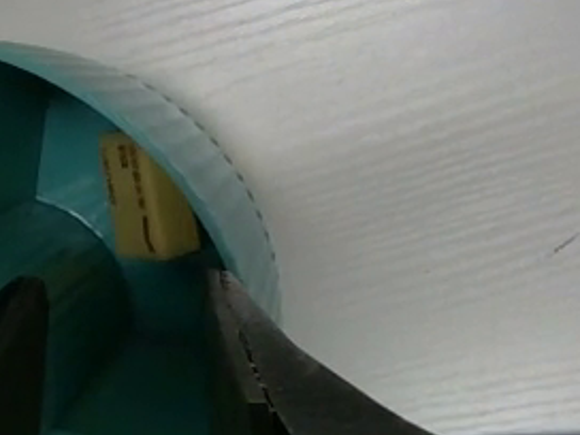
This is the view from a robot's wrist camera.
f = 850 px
The small tan block at pixel (146, 201) appears at a camera distance of 20.3 centimeters.
The distance of the spot at (369, 337) from the small tan block at pixel (146, 201) is about 8.6 centimeters.
From the lens, the spot at (369, 337) is about 25.4 centimeters away.
